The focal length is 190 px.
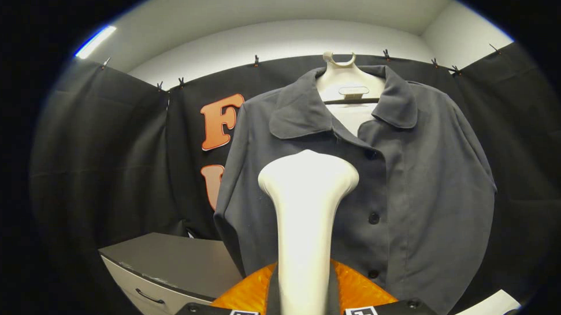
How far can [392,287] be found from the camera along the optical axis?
182 millimetres

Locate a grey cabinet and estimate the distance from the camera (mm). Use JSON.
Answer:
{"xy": [171, 269], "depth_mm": 331}

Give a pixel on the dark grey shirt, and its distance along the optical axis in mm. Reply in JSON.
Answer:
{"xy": [390, 199], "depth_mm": 227}

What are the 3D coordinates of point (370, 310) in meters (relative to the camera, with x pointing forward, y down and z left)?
(0.045, 0.071, -0.035)

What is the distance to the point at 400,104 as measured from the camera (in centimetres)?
24.7

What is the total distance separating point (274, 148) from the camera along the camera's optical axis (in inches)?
11.37

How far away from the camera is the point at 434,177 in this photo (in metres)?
0.21

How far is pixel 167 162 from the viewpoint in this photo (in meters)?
1.12

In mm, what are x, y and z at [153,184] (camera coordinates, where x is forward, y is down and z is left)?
(975, 151, 791)

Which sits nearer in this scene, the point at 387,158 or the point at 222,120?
the point at 387,158

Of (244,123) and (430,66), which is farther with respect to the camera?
(430,66)

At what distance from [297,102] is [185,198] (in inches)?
42.88

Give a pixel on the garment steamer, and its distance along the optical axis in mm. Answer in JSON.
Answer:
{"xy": [305, 246], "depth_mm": 104}

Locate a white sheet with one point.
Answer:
[483,312]

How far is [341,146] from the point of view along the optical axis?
25.8cm

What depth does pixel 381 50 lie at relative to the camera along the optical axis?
106.7 cm

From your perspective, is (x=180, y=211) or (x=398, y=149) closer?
(x=398, y=149)

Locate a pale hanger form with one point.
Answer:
[340, 75]

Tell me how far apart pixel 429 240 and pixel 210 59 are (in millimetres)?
1763

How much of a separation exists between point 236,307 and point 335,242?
20.7 cm

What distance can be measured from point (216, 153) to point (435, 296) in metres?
1.16

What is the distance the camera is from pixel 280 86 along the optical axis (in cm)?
105.0
